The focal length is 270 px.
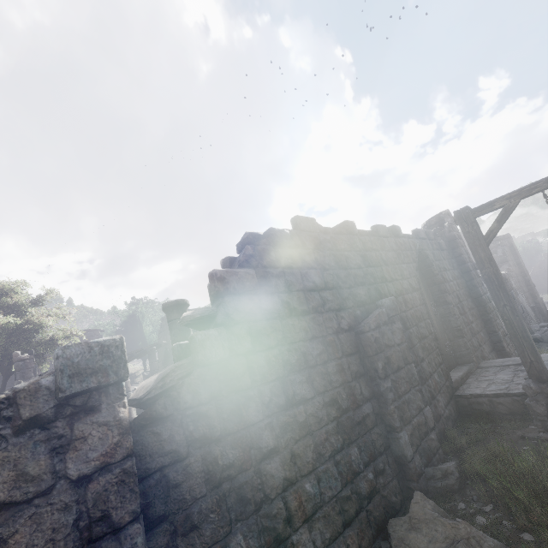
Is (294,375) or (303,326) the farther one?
(303,326)

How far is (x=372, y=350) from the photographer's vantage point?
5.07 metres

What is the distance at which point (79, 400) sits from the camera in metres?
2.16

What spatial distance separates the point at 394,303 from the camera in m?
5.98

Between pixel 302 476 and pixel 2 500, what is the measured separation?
9.80ft

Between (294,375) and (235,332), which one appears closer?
(235,332)

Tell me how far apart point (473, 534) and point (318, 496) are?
6.55 feet

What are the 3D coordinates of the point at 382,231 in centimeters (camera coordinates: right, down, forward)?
(292, -114, 739)

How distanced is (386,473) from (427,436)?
52.6 inches

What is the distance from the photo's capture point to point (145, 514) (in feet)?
7.95

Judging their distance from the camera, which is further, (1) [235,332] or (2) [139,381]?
(2) [139,381]

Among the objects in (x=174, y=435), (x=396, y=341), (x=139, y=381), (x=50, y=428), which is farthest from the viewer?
(x=139, y=381)

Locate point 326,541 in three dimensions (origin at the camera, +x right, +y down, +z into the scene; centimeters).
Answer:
(66, 335, 343)

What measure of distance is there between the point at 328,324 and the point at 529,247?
96.1 m

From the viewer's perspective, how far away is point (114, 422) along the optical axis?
2.24 metres

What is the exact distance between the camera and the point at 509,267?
19453mm

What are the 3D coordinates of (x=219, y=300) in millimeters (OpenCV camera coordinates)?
(-804, 386, 4051)

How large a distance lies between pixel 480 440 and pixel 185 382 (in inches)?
261

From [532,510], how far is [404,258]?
18.7 ft

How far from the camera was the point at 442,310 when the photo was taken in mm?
9297

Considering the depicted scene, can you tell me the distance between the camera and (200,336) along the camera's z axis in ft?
10.6

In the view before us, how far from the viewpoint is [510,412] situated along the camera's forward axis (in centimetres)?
654

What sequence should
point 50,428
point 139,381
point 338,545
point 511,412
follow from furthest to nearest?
point 139,381, point 511,412, point 338,545, point 50,428
